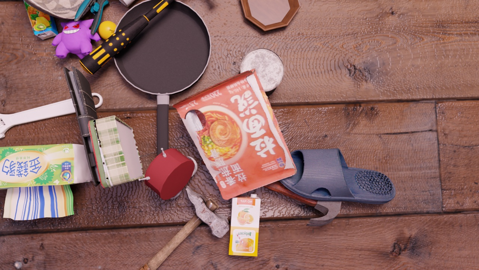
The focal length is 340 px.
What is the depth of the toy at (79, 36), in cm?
71.9
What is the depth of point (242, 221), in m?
0.70
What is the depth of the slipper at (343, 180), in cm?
69.4
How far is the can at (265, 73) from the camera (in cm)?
72.0
